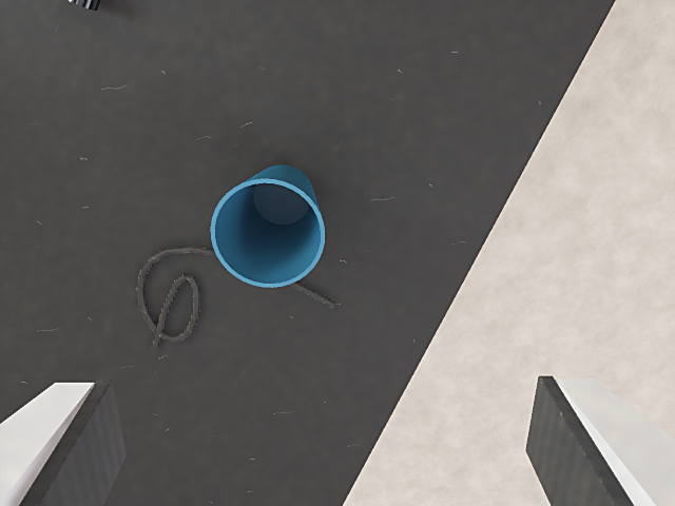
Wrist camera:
Would the gripper still be short of the cup near (x=269, y=228) after advancing 8 inches in the direction it points? Answer yes or no. -> yes
Would the gripper still be short of point (x=352, y=275) after advancing 7 inches in the direction it points? Answer yes or no. -> yes
Would the gripper still be short of point (x=148, y=196) after advancing 8 inches in the direction it points? Answer yes or no. -> yes
